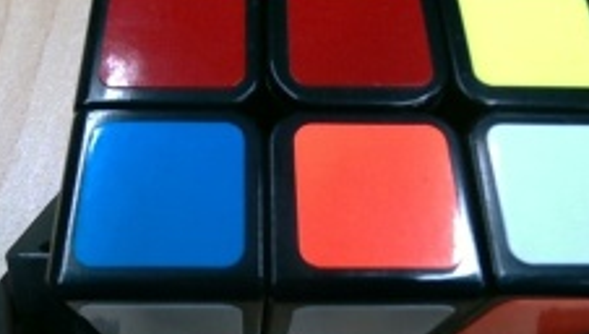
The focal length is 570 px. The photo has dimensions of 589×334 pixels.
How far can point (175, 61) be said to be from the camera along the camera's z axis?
6.4cm

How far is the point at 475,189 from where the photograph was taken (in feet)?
0.200

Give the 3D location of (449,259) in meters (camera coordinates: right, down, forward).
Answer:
(0.015, 0.009, 0.056)

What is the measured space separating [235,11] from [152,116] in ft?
0.054

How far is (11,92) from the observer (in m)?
0.121

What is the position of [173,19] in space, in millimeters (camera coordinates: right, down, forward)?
(-14, -17, 67)

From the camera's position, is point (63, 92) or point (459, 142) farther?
point (63, 92)

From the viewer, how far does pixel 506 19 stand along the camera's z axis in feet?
0.230

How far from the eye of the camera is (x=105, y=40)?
0.065 m

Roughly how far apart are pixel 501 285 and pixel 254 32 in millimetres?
39

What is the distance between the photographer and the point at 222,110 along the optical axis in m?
0.063

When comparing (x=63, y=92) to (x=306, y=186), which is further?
(x=63, y=92)

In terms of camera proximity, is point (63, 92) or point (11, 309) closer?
point (11, 309)

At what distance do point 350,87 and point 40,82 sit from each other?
0.086m

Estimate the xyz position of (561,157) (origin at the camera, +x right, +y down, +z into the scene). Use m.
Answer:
(0.029, -0.001, 0.063)

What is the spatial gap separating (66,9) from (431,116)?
10.3cm

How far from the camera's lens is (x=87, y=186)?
0.057m

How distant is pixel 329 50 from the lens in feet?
0.218

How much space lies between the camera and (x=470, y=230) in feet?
0.191

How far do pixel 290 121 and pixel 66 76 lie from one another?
0.081 m
